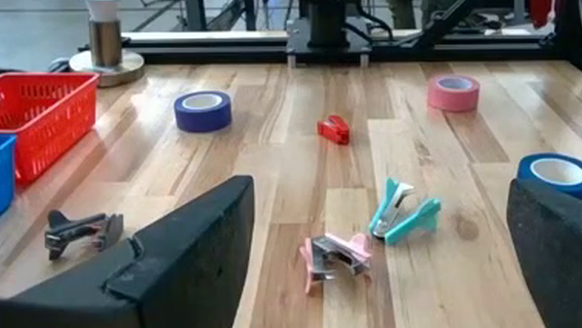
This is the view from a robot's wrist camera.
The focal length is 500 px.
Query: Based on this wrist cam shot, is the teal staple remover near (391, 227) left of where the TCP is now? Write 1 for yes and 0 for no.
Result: 0
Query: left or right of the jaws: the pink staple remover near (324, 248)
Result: My answer: left.
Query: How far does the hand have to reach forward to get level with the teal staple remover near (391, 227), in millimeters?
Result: The teal staple remover near (391, 227) is 237 millimeters ahead.
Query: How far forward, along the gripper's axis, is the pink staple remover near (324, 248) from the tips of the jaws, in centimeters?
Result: Around 20.1 centimeters to go.
